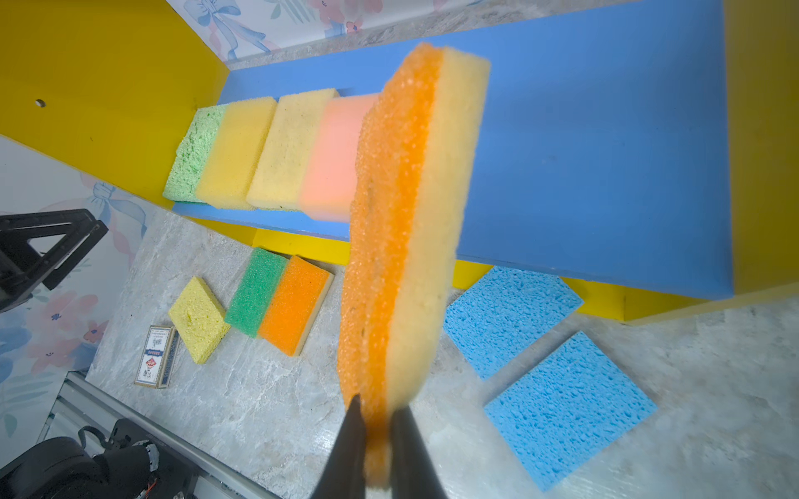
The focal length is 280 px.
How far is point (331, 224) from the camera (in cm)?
25.1
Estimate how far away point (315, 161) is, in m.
0.24
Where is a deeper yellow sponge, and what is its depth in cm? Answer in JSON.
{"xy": [198, 310], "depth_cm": 45.6}
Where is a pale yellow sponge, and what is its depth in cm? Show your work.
Location: (276, 188)
Edges: (271, 209), (310, 91)
Size in the image = sqrt((310 - 271)**2 + (209 - 91)**2) = 124 px
True size ~ 11.8 cm
Distance = focal length * true size / size in the image = 280 * 11.8 / 124 = 26.6 cm
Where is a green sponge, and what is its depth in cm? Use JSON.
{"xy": [267, 264], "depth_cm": 42.6}
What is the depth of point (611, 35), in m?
0.20
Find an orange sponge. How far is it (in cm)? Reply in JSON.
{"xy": [303, 286], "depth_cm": 39.0}
